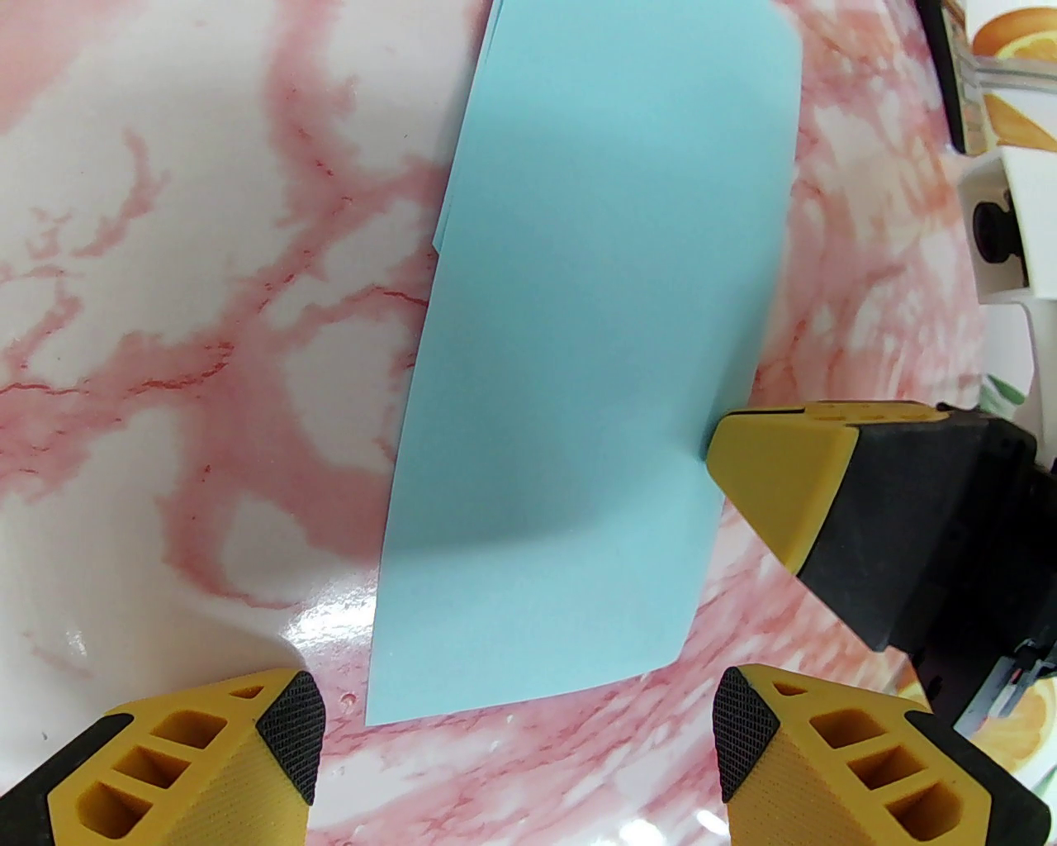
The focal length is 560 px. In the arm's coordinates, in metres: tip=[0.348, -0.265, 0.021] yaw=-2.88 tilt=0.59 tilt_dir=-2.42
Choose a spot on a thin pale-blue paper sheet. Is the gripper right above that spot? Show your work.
Thin pale-blue paper sheet: pixel (611, 230)
Spot straight below the gripper: (437, 636)
Offset right in the image ≈ 0.039 m
Offset up in the image ≈ 0.081 m
Image right, in the arm's axes = (cos(yaw), sin(yaw)) = (cos(-2.88), sin(-2.88)) = (-0.966, -0.259)
Image up, in the arm's axes = (-sin(yaw), cos(yaw)) = (0.259, -0.966)
Move = offset right · image right + offset up · image up = 0.039 · (-0.966, -0.259) + 0.081 · (0.259, -0.966) = (-0.017, -0.088) m
New position = tip + move = (0.348, -0.265) + (-0.017, -0.088) = (0.331, -0.353) m
Length of the move = √((-0.017)² + (-0.088)²) = 0.090 m
Lined up (within 0.02 m)? 0.090 ≥ 0.02, so no
